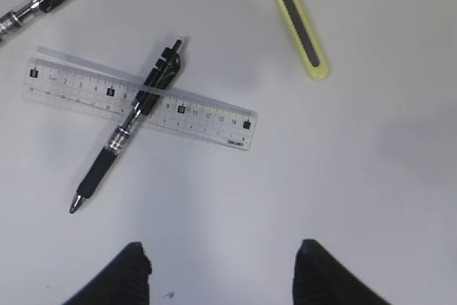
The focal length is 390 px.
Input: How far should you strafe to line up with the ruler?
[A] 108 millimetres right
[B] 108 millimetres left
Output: [B] 108 millimetres left
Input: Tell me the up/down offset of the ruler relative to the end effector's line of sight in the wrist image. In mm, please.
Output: 15 millimetres up.
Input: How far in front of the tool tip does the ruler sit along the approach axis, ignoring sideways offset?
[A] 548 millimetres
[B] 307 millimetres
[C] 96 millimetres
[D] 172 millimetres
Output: [D] 172 millimetres
